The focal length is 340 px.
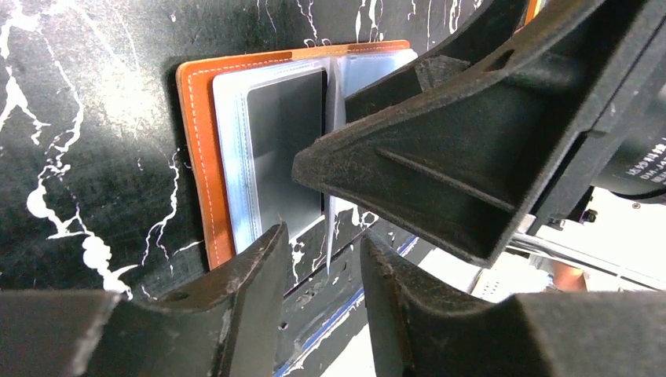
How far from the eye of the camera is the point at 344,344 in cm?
32.3

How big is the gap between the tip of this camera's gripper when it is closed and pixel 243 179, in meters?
0.04

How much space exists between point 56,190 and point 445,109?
12.5 cm

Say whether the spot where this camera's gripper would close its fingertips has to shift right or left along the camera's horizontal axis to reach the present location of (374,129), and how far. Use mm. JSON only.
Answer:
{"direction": "right", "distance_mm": 19}

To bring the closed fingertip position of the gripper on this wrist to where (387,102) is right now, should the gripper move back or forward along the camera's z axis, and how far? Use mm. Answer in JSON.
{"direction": "forward", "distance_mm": 30}

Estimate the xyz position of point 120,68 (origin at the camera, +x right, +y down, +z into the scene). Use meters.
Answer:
(-0.066, -0.040, 0.108)

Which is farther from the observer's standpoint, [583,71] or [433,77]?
[433,77]

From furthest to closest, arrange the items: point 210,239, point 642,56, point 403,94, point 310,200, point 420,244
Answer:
point 420,244 → point 310,200 → point 403,94 → point 210,239 → point 642,56

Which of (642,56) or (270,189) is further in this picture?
(270,189)

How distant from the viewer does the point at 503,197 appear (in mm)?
108

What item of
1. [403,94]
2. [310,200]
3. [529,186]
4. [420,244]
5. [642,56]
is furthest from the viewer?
[420,244]

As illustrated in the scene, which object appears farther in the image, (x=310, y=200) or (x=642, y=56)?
(x=310, y=200)

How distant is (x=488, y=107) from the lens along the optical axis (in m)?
0.10

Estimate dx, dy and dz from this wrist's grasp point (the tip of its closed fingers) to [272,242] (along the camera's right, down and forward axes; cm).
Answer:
(-1.7, 0.0, -3.0)

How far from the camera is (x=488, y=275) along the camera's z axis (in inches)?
33.41

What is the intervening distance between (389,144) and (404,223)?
3.0 centimetres

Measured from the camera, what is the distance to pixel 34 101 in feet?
0.31

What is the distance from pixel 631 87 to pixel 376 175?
0.07 meters

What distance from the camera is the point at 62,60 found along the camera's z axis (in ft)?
0.32

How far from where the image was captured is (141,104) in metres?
0.12

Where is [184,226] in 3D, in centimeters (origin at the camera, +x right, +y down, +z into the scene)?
(-6.1, 1.5, 14.6)

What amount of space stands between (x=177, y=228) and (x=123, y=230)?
0.02 m

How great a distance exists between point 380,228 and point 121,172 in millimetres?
228

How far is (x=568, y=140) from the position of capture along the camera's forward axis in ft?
0.30

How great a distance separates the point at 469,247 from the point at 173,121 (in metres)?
0.12

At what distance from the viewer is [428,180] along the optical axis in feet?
0.40

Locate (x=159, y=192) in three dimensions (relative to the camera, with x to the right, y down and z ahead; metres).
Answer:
(-0.065, 0.000, 0.132)
